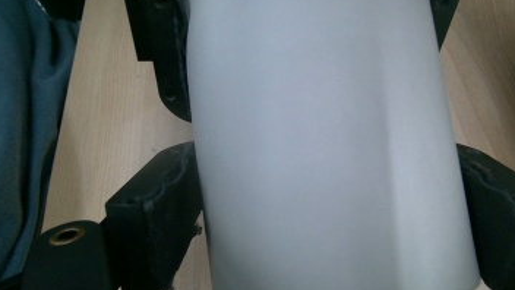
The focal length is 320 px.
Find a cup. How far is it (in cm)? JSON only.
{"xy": [321, 150], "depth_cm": 6.2}
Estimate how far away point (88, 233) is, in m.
0.063
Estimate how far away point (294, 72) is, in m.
0.063
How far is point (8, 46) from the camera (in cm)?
19.0
